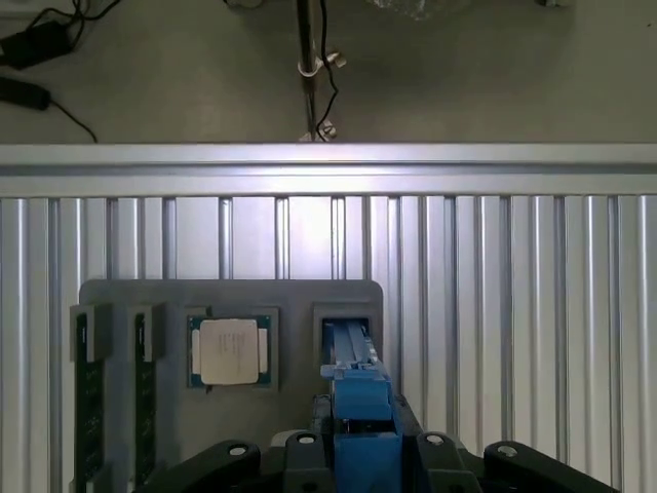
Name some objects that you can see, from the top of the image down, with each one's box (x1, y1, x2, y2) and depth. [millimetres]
1. black power adapter: [0, 21, 74, 70], 1085 mm
2. black power adapter: [0, 77, 98, 143], 1091 mm
3. gray plastic tray: [80, 279, 383, 492], 272 mm
4. green RAM module: [74, 313, 105, 493], 256 mm
5. green RAM module: [133, 313, 156, 487], 257 mm

